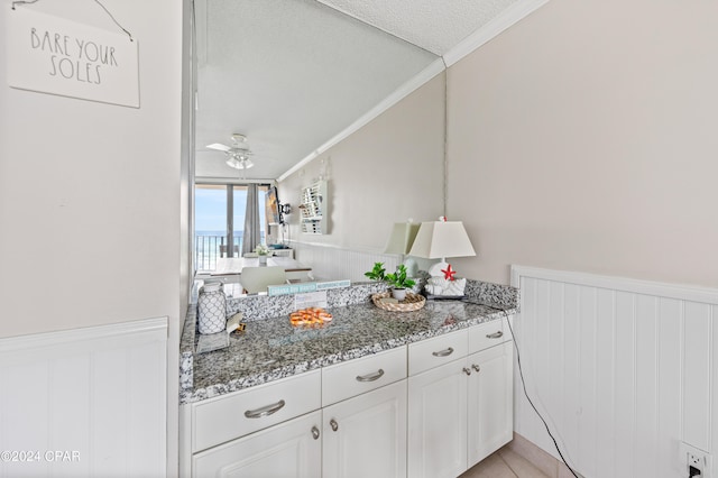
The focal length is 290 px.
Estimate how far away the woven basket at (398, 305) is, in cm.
158.9
